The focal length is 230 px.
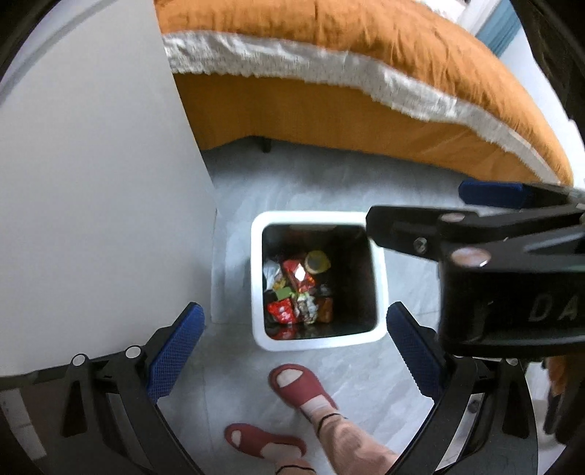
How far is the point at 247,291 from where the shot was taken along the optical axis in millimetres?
595

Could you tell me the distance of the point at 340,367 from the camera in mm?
559

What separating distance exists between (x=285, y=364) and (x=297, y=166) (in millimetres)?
602

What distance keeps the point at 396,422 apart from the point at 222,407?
55.8cm

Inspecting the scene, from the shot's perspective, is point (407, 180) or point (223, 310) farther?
point (407, 180)

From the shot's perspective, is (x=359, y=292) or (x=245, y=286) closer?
(x=359, y=292)

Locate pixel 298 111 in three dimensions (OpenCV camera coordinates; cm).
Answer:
(1.3, -31.0, 45.5)

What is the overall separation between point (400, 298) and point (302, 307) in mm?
328

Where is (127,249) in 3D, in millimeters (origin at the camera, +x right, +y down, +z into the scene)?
(-156, 3, 172)

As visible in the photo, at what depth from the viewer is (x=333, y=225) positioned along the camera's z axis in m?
0.363

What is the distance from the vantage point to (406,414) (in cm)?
52.5

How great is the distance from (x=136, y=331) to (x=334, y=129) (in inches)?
22.85

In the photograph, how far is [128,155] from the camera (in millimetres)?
155

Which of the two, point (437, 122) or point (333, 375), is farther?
point (333, 375)

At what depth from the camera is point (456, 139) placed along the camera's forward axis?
46.1cm

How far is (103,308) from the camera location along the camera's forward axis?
0.129m

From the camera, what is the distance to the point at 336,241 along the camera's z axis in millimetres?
453

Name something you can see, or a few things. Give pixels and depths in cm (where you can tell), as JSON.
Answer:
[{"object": "white cabinet panel", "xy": [95, 183]}, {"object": "white square trash bin", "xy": [257, 285], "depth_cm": 31.5}, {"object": "round yellow lid", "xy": [317, 262], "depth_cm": 53.6}]
